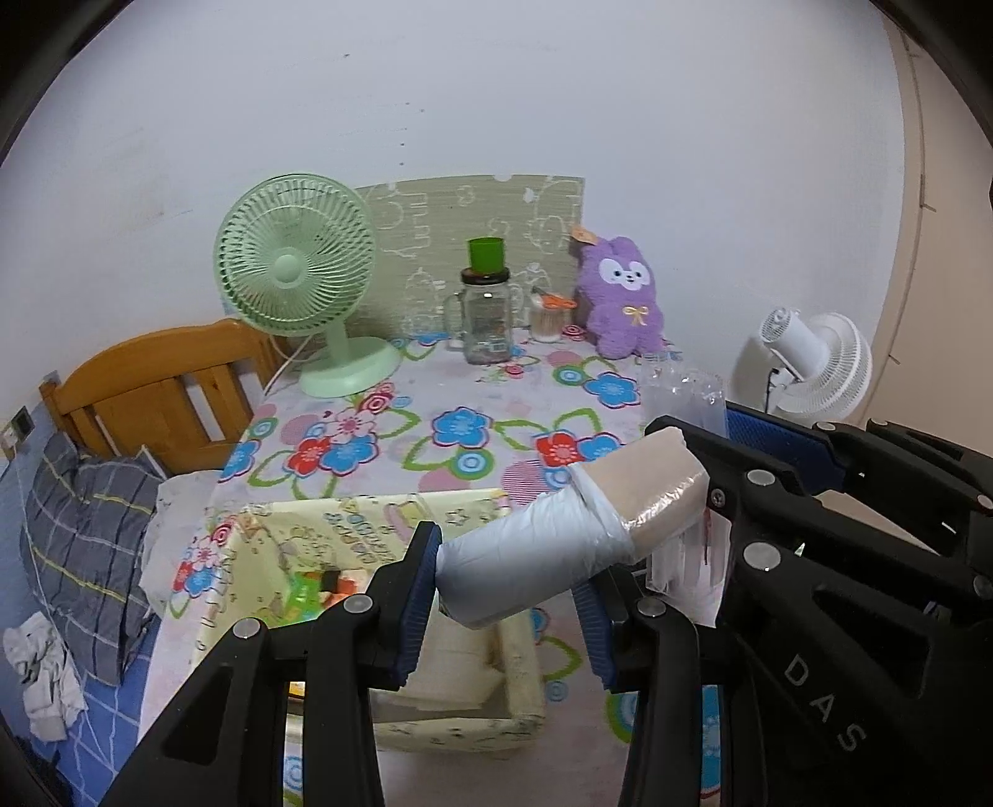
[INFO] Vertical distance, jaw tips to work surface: 17.3 cm
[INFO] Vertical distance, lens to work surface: 28.2 cm
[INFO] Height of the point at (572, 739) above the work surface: 0.0 cm
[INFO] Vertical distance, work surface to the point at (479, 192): 25.5 cm
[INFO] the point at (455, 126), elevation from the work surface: 37.8 cm
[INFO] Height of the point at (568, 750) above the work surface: 0.0 cm
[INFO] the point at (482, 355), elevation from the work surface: 1.8 cm
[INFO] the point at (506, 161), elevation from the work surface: 31.0 cm
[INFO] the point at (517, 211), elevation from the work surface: 21.8 cm
